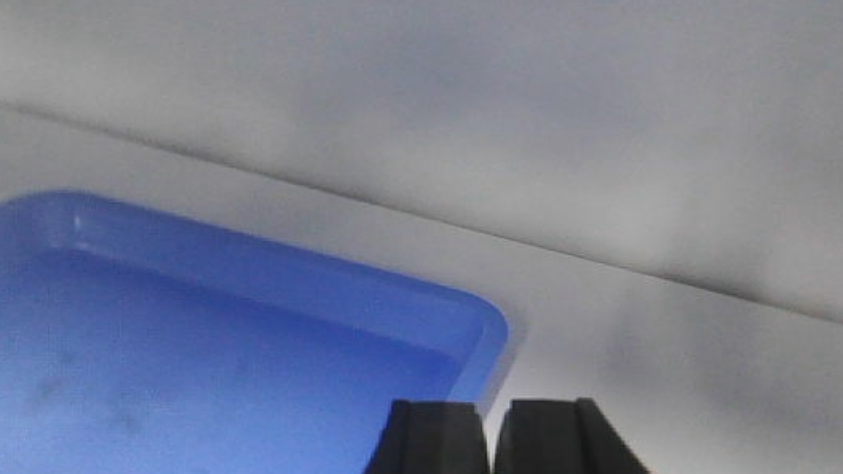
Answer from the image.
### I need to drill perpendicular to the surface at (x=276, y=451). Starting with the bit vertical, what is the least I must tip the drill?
1 deg.

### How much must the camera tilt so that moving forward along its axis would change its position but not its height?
30 deg.

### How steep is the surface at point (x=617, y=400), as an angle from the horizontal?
0 deg.

